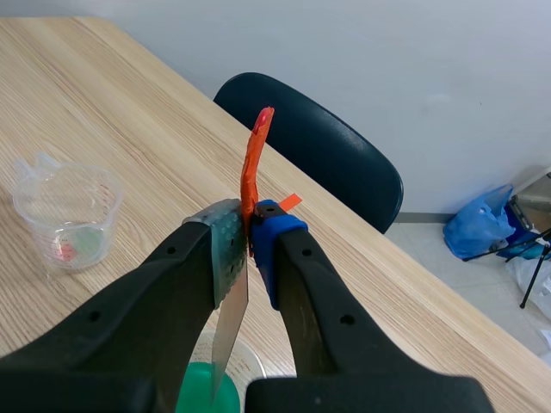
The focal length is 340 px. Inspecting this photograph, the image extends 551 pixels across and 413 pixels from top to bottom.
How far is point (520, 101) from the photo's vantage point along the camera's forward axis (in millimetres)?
1302

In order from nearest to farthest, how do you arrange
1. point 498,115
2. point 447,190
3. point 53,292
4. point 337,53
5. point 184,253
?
point 184,253, point 53,292, point 337,53, point 498,115, point 447,190

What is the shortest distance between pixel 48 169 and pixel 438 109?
1.26 metres

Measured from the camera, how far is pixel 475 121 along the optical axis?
133.0cm

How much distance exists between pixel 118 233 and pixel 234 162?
233mm

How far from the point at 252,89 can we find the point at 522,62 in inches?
41.45

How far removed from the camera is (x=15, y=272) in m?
0.35

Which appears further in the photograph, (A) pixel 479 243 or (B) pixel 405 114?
(A) pixel 479 243

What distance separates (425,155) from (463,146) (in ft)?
0.57

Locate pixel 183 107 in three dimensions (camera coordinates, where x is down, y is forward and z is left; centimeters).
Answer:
(-18.6, 64.3, 18.5)

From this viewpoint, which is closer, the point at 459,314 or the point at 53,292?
the point at 53,292

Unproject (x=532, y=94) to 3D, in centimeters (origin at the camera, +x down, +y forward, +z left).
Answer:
(-42.7, 128.8, -97.7)

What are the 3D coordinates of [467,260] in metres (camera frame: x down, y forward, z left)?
(0.301, 1.792, -1.004)

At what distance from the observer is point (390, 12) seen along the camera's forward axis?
36.38 inches

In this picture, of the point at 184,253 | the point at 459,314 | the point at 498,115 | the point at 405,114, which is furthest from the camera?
the point at 498,115

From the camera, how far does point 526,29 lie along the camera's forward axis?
1062 mm

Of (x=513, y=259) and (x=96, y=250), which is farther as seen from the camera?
(x=513, y=259)

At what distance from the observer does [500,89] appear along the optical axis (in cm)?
123.2

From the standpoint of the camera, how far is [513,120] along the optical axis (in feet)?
4.52

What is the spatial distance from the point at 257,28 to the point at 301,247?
3.019ft

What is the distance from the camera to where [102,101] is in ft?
1.90

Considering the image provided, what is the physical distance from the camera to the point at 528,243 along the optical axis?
168.8cm

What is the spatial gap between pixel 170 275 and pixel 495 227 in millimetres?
1881
